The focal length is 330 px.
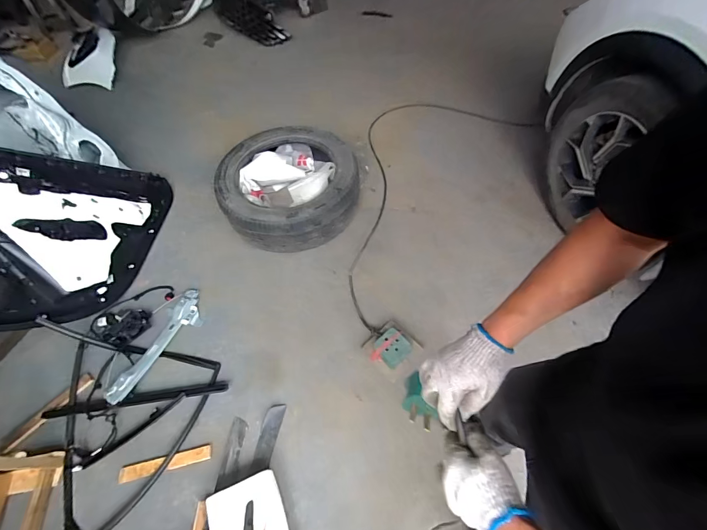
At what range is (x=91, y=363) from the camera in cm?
138.9

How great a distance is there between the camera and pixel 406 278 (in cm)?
155.7

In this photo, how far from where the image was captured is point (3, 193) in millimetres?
1287

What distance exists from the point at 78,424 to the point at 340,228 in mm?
1280

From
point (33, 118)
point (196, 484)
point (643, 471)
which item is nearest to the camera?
point (643, 471)

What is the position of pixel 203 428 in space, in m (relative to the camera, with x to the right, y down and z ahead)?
(-0.549, 0.600, 1.226)

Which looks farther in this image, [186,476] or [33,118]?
[33,118]

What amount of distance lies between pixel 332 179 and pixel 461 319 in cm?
88.3

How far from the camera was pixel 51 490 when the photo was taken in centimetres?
114.3

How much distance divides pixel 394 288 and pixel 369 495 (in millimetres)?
792

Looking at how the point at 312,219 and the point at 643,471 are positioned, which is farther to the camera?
the point at 312,219

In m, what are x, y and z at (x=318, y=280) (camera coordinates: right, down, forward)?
(-0.162, 0.070, 1.547)

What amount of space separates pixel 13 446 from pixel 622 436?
1.787 meters

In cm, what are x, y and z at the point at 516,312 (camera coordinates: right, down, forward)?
(21.1, 6.2, 43.3)

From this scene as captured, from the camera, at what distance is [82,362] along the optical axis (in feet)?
4.476

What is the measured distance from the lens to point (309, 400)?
1251 millimetres

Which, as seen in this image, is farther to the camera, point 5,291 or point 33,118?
point 33,118

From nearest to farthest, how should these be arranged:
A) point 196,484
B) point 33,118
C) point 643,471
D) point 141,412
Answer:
point 643,471
point 196,484
point 141,412
point 33,118

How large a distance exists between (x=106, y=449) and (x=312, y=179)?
131.2 centimetres

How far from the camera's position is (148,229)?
1711mm

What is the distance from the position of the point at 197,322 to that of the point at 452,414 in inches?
51.58

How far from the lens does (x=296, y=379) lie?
128.4cm

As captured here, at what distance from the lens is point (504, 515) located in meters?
0.361
